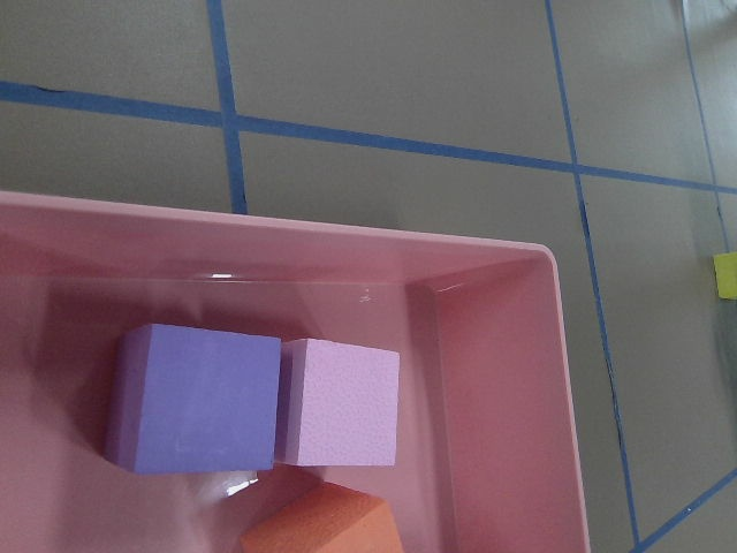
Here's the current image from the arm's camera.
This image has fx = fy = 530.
Operator: Which is the more faraway one, the spot at pixel x=665, y=196 or the spot at pixel x=726, y=237?
Robot: The spot at pixel x=726, y=237.
Operator: The spot at pixel x=712, y=472 from the spot at pixel x=214, y=120, distance in mm?
Robot: Approx. 727mm.
Operator: the depth at the spot at pixel x=435, y=433 in mm?
Robot: Approx. 391mm.
Operator: distance camera the spot at pixel x=23, y=264
[mm]
Robot: Approx. 229mm.
Operator: From this vantage point, how far off is the spot at pixel x=653, y=529 in mm?
Robot: Approx. 572mm.
Operator: How much more remote from the camera is the spot at pixel x=712, y=472 than the spot at pixel x=214, y=120 in mm?
Robot: Approx. 354mm.
